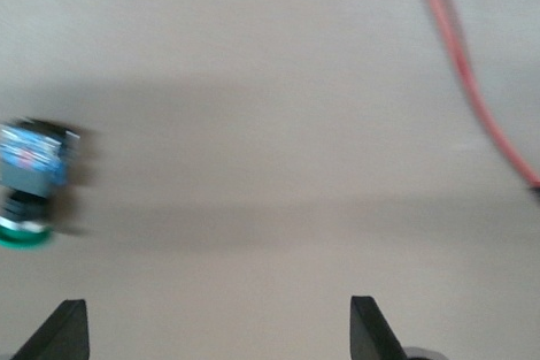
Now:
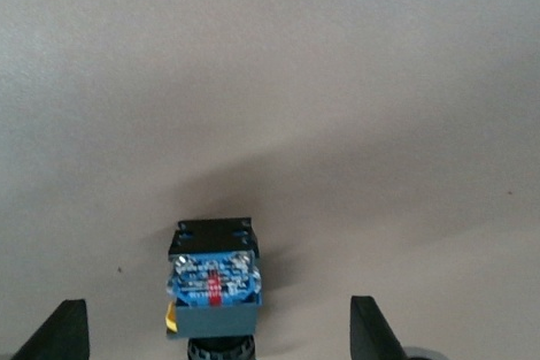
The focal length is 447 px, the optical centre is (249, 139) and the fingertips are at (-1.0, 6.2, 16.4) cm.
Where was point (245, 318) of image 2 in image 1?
[39, 182]
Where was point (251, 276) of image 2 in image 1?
[53, 159]
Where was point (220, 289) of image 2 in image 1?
[29, 158]
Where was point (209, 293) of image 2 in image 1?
[21, 158]
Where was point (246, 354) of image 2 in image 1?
[36, 210]
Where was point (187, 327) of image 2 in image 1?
[3, 177]
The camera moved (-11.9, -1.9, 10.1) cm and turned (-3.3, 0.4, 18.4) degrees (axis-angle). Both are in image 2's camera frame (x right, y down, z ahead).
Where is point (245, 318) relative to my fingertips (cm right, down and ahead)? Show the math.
Same point in image 1: (39, 182)
Lens distortion: small
With the camera's turn undone = (39, 182) rotated by (3.3, -0.4, -18.4) degrees = (57, 221)
Parallax in x = 57 - 245 = -188 px
Pixels from centre = 57 - 249 = -192 px
Depth = (focal length * move right - pixels from centre * move ahead) / parallax = (447 * (-11.9) - (-192) * 10.1) / (-188) = (-5319.3 - (-1939.2)) / (-188) = -3380.1 / (-188) = 18.0 cm
Right of the camera = (x - centre x) * depth / focal length = (245 - 249) * 18.0 / 447 = -0.2 cm
Down from the camera = (y - centre y) * depth / focal length = (318 - 139) * 18.0 / 447 = 7.2 cm
Offset = (right, down, depth) - fingertips = (-0.2, 7.2, 18.0) - (-1.0, 6.2, 16.4) = (0.8, 1.0, 1.6) cm
Between the fingers? maybe
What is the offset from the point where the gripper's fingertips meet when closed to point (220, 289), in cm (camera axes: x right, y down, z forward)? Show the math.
Same point in image 1: (29, 158)
Lens distortion: small
With the camera's turn undone = (29, 158) rotated by (3.3, -0.4, -18.4) degrees = (39, 202)
Parallax in x = 39 - 220 = -181 px
Pixels from centre = 39 - 249 = -210 px
Depth = (focal length * move right - pixels from centre * move ahead) / parallax = (447 * (-11.9) - (-210) * 10.1) / (-181) = (-5319.3 - (-2121)) / (-181) = -3198.3 / (-181) = 17.7 cm
Right of the camera = (x - centre x) * depth / focal length = (220 - 249) * 17.7 / 447 = -1.1 cm
Down from the camera = (y - centre y) * depth / focal length = (289 - 139) * 17.7 / 447 = 5.9 cm
Offset = (right, down, depth) - fingertips = (-1.1, 5.9, 17.7) - (-1.0, 6.2, 16.4) = (-0.1, -0.3, 1.3) cm
Between the fingers? maybe
